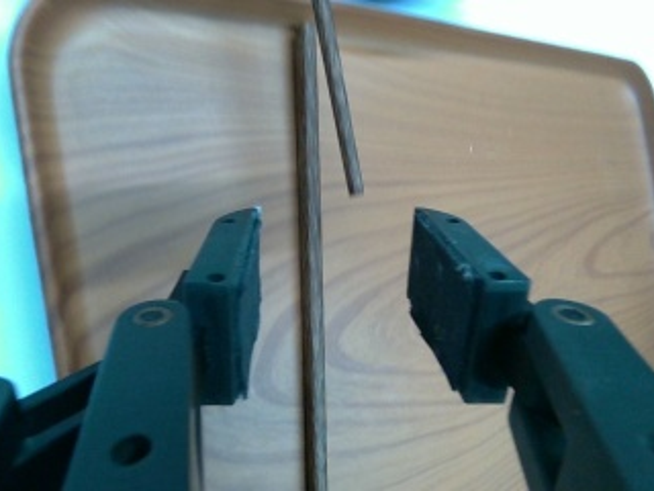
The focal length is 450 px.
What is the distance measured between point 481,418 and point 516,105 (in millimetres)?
155

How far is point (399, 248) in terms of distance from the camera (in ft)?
0.578

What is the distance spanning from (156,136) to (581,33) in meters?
0.288

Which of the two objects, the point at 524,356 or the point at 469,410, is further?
the point at 469,410

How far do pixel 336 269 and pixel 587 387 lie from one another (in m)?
0.104

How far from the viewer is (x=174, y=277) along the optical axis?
5.00 inches

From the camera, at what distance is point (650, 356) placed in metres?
0.300

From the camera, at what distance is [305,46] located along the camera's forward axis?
159mm

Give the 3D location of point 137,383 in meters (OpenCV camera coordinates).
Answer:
(-0.026, 0.019, 0.059)

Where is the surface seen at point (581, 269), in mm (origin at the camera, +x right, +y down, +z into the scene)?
(144, 13, 256)

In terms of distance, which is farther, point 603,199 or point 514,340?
point 603,199

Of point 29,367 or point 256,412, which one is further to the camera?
point 256,412

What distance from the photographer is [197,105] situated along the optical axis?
13.5 centimetres

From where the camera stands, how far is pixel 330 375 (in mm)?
153

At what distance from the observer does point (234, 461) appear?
131mm

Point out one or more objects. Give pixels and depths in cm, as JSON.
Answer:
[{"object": "tray", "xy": [505, 185], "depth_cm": 22.1}, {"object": "chopstick", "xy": [311, 307], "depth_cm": 15.0}]

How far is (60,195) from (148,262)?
2.8 cm

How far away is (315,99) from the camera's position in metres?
0.159
